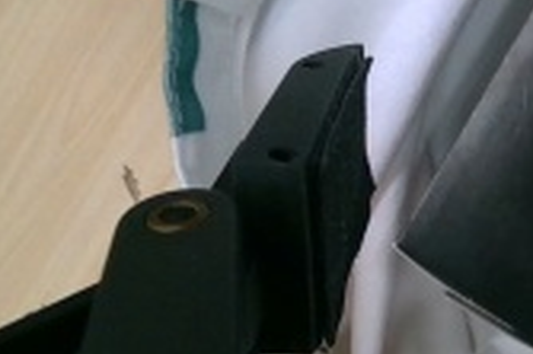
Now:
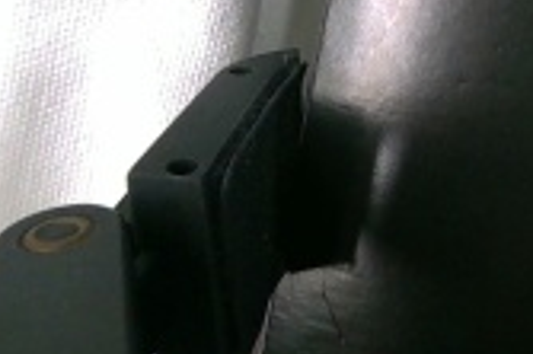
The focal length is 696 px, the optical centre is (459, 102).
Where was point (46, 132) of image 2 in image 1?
out of view
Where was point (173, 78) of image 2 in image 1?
out of view
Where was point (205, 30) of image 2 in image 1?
out of view
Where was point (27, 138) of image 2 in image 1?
out of view
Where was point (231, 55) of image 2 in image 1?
out of view
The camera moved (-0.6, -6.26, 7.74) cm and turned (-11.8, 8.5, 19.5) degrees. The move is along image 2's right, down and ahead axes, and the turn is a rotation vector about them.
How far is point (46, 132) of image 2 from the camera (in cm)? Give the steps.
Match in image 1: out of view, so can't triangulate
Depth: about 9.8 cm
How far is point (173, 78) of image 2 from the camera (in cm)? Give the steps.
Match in image 1: out of view, so can't triangulate
Depth: about 10.0 cm
